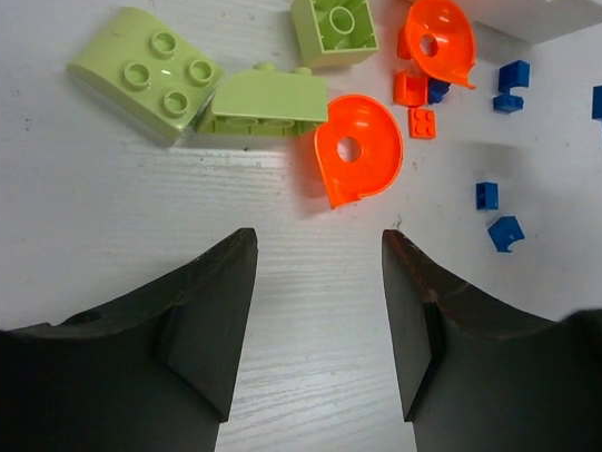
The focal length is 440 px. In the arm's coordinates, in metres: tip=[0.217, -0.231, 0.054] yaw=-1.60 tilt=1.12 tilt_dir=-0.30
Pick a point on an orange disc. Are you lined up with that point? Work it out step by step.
Orange disc: at (359, 118)
Going straight down, the gripper lands at: (274, 244)
Offset right in the picture ≈ 0.035 m
Offset up in the picture ≈ 0.059 m
Picture right, in the arm's axes = (cos(yaw), sin(yaw)) = (cos(-1.60), sin(-1.60)) = (-0.029, -1.000)
Picture up, in the arm's axes = (-sin(yaw), cos(yaw)) = (1.000, -0.029)
Move = offset right × picture right + offset up × picture up = 0.035 × (-0.029, -1.000) + 0.059 × (1.000, -0.029) = (0.058, -0.037) m
New position = tip + move = (0.217, -0.231) + (0.058, -0.037) = (0.275, -0.268) m
Length of the move = √(0.058² + (-0.037)²) = 0.069 m
Lined up (within 0.02 m)? 0.069 ≥ 0.02, so no
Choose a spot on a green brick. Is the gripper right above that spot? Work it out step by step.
Green brick: at (137, 61)
Going straight down, the gripper lands at: (274, 244)
Offset right in the picture ≈ -0.062 m
Offset up in the picture ≈ 0.063 m
Picture right, in the arm's axes = (cos(yaw), sin(yaw)) = (cos(-1.60), sin(-1.60)) = (-0.029, -1.000)
Picture up, in the arm's axes = (-sin(yaw), cos(yaw)) = (1.000, -0.029)
Move = offset right × picture right + offset up × picture up = -0.062 × (-0.029, -1.000) + 0.063 × (1.000, -0.029) = (0.065, 0.060) m
New position = tip + move = (0.217, -0.231) + (0.065, 0.060) = (0.282, -0.171) m
Length of the move = √(0.065² + 0.060²) = 0.088 m
Lined up (within 0.02 m)? 0.088 ≥ 0.02, so no
